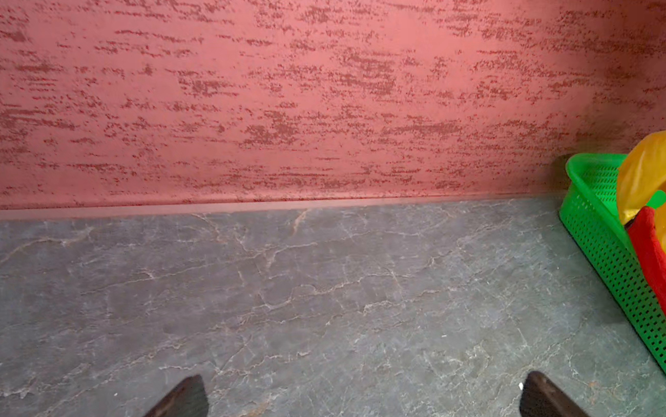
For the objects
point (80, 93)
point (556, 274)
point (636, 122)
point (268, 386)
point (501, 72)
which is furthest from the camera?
point (636, 122)

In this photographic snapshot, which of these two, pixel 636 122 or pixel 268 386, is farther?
pixel 636 122

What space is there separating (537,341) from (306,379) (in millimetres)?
296

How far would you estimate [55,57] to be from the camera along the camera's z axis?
0.377 meters

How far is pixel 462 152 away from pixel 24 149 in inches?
23.16

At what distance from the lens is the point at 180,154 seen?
1.570 ft

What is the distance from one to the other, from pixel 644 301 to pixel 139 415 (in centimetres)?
59.8

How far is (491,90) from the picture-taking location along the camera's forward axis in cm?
46.8

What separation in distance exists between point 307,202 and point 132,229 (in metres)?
0.235

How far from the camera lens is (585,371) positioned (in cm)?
40.9

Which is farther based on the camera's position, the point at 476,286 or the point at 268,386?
the point at 476,286

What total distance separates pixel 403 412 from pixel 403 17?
1.327ft

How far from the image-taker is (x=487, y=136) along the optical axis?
0.528 metres

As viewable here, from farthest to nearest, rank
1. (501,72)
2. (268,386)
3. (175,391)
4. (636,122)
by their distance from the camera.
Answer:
1. (636,122)
2. (501,72)
3. (268,386)
4. (175,391)

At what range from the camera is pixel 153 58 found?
38.7cm

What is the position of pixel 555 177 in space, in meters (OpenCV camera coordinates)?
(0.427, -0.055, 0.623)

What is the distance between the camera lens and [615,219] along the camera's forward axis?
44.4 cm

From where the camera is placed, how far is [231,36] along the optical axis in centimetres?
37.9

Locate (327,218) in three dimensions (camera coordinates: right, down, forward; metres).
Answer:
(-0.006, 0.013, 0.527)

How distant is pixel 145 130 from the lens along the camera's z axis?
1.469ft

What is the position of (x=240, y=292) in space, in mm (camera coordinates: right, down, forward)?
(-109, 94, 434)

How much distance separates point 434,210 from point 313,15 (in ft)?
1.101

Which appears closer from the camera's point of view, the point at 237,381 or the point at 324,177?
the point at 237,381
